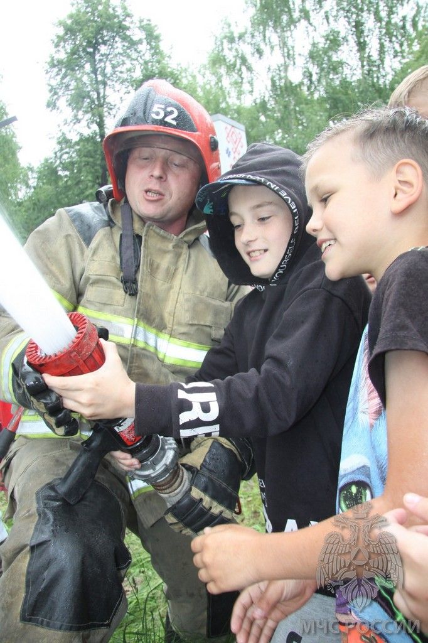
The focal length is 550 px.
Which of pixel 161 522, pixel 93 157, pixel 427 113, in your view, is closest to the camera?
pixel 427 113

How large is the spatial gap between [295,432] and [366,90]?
86.6 feet

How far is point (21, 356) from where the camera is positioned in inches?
82.6

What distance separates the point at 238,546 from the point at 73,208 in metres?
2.01

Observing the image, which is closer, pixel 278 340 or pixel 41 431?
pixel 278 340

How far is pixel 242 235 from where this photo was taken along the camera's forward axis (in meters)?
2.28

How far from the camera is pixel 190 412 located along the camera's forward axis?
1782 millimetres

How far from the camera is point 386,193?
1.52 m

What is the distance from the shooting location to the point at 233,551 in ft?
4.81

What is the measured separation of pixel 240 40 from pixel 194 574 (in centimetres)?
3432

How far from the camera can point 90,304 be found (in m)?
2.64

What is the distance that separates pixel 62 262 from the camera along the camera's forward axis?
2670 mm

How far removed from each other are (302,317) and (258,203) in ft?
2.06

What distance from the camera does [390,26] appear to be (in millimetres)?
26516

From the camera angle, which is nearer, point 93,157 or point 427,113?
point 427,113

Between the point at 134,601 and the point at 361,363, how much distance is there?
2.59 meters

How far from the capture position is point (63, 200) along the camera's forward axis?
18844 mm

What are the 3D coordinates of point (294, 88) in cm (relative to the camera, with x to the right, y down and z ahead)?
(420, -1211, 2866)

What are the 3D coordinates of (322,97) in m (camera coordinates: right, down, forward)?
(5.38, -11.12, 27.34)

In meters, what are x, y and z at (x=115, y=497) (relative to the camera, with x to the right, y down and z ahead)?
(-0.44, 0.79, 2.47)

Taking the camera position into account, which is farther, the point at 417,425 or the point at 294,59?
the point at 294,59

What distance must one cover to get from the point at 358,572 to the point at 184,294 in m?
1.80

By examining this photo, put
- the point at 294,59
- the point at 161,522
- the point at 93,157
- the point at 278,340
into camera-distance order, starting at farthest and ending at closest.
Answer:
the point at 294,59
the point at 93,157
the point at 161,522
the point at 278,340
